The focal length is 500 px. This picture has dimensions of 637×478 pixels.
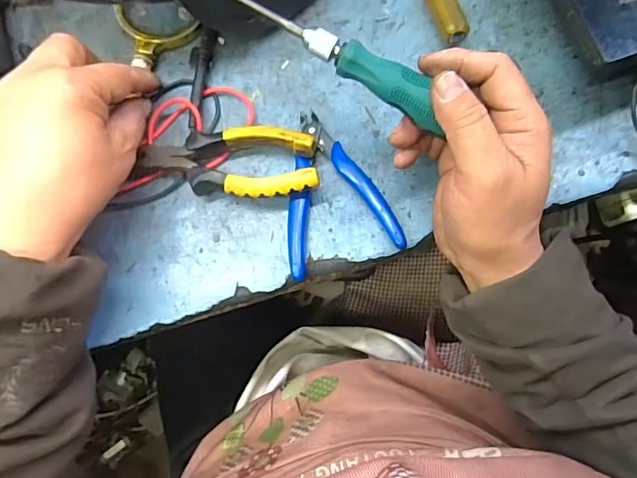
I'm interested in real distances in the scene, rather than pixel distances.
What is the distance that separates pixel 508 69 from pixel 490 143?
48 millimetres

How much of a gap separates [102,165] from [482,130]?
22.3cm

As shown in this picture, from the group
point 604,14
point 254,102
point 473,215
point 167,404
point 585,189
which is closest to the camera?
point 473,215

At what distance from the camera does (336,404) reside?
37.1cm

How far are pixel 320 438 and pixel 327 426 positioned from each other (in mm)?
11

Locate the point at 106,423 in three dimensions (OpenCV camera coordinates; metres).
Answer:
(-0.419, 0.371, 1.075)

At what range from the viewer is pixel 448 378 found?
1.360ft

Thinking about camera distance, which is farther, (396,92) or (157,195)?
(157,195)

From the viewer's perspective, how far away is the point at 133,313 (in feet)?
1.19

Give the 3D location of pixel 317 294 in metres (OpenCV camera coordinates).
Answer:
(0.002, 0.117, 1.080)

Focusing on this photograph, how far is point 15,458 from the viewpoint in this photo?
30.2 cm

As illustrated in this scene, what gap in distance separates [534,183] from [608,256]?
3.203ft

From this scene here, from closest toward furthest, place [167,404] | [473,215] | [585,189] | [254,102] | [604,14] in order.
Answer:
1. [473,215]
2. [604,14]
3. [585,189]
4. [254,102]
5. [167,404]

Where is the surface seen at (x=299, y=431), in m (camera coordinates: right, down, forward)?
(-0.012, 0.135, 0.360)

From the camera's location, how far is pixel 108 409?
42.43 inches

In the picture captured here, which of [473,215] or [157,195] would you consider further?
[157,195]

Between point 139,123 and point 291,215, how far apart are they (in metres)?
0.12

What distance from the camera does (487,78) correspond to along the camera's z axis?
0.28 m

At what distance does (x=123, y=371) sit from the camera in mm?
1088

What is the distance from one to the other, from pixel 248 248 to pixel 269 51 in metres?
0.16

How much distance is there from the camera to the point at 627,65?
311 millimetres

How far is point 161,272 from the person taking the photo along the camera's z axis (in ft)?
1.20

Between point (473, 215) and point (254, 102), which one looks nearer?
point (473, 215)
